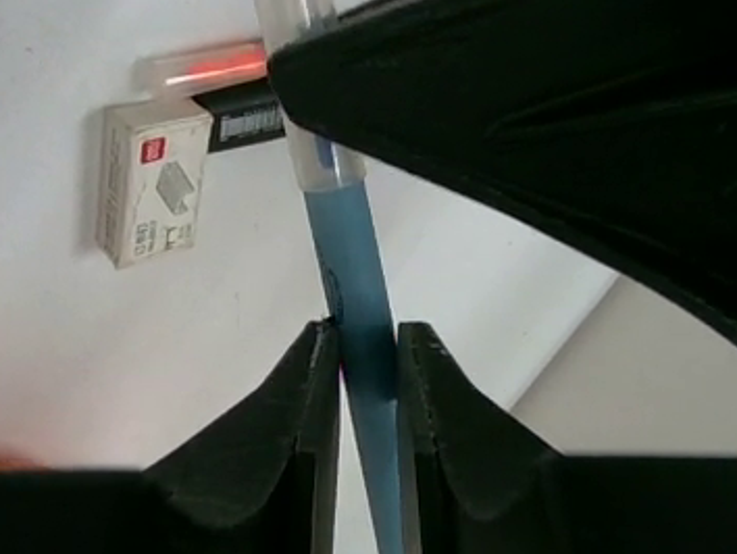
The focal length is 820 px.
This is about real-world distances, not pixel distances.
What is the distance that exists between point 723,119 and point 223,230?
0.234m

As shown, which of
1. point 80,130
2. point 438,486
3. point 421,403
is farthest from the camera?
point 80,130

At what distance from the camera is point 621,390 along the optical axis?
66.7 cm

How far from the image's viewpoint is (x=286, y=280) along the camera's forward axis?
0.367 metres

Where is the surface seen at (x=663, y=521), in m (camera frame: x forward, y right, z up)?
(0.033, 0.012, -0.010)

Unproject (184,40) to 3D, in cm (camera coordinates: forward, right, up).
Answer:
(25.0, -5.7, 7.4)

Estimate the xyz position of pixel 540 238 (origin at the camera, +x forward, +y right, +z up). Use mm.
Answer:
(528, 110, 25)

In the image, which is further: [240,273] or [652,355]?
[652,355]

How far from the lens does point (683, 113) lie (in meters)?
0.108

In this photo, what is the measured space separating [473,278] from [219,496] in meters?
0.431

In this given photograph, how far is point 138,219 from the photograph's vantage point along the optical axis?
263 mm

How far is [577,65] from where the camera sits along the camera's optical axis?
0.109m

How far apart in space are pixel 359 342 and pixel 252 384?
0.271 meters

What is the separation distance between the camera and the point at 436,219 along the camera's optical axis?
423mm

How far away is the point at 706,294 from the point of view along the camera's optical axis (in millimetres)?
119

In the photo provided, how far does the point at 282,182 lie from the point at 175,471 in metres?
0.249

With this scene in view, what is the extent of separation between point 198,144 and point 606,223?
0.171m

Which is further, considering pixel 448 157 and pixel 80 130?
pixel 80 130

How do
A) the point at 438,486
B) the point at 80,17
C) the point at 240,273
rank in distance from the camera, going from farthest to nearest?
1. the point at 240,273
2. the point at 80,17
3. the point at 438,486

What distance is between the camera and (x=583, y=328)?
0.691 metres

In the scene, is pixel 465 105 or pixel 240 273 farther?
pixel 240 273

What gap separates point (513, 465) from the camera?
0.082m

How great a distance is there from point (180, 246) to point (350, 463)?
28.7cm
